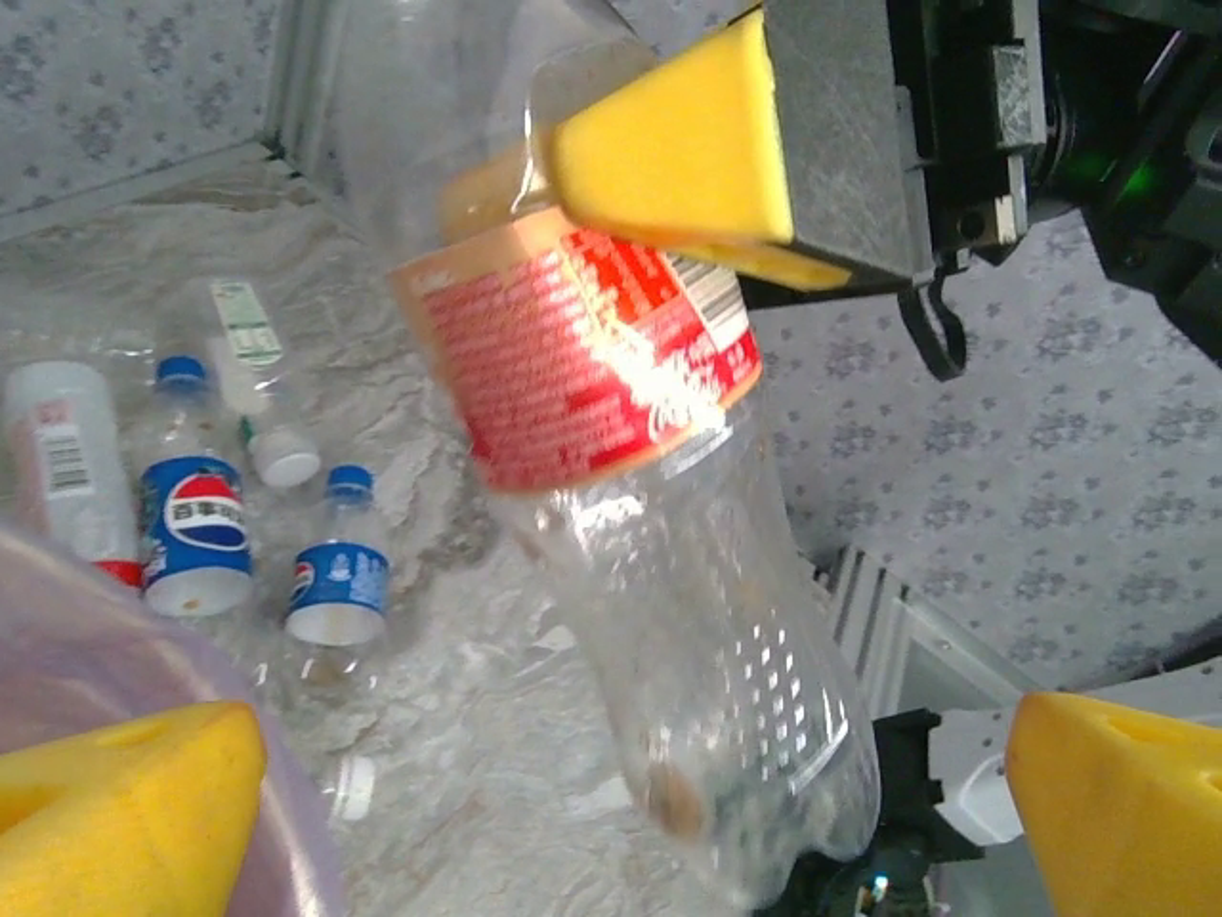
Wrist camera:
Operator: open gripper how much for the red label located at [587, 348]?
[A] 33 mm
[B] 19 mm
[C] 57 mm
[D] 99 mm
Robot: [C]
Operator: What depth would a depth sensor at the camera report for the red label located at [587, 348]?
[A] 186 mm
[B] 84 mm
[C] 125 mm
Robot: [C]
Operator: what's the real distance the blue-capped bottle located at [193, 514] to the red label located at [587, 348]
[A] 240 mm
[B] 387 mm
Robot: [B]
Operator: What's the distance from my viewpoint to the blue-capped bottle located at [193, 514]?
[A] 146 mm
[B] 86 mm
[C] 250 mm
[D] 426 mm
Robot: [D]
